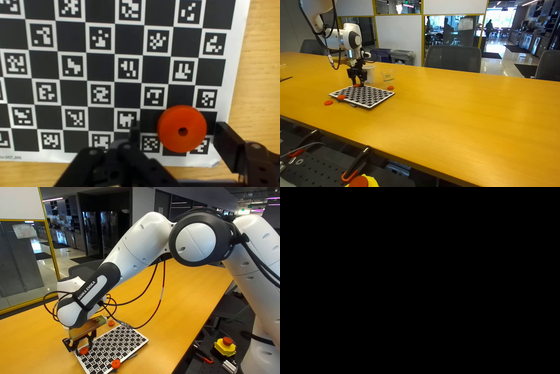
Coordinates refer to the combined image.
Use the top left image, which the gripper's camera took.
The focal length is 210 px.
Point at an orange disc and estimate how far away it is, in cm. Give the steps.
Location: (183, 117)
Edge pixels: (157, 128), (206, 128)
Apparent span = 206 − 157 = 49 px
Real span ≈ 3.7 cm
Depth = focal length × real span / apparent span = 210 × 3.7 / 49 = 15.9 cm
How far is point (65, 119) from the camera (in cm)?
16.3
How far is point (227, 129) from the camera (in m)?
0.15
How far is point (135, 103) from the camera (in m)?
0.16
